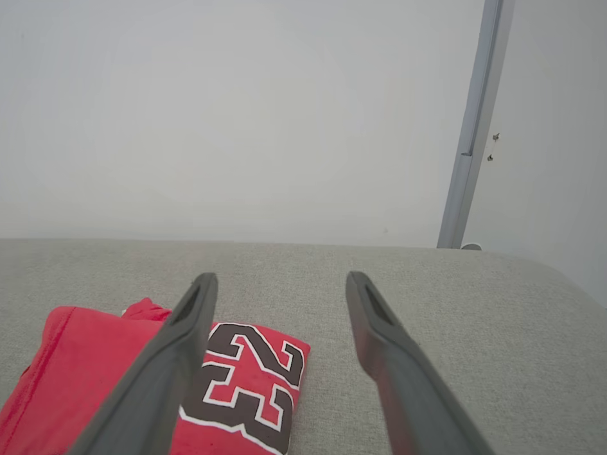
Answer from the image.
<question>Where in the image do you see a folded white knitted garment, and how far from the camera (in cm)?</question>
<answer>Not visible.</answer>
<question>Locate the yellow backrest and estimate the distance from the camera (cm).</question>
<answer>Not in view.</answer>
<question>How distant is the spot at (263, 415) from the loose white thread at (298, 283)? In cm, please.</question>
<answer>Can't see any loose white thread.</answer>
